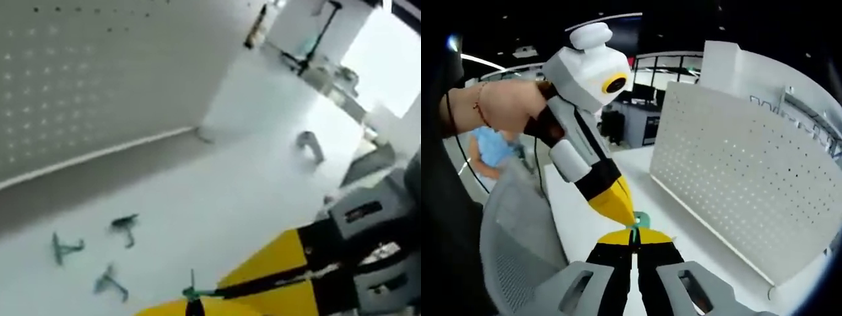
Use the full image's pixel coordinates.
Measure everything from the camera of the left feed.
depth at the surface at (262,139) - 75.3cm
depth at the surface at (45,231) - 29.1cm
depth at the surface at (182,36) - 38.9cm
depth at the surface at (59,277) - 25.6cm
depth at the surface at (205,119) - 69.1cm
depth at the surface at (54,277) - 25.3cm
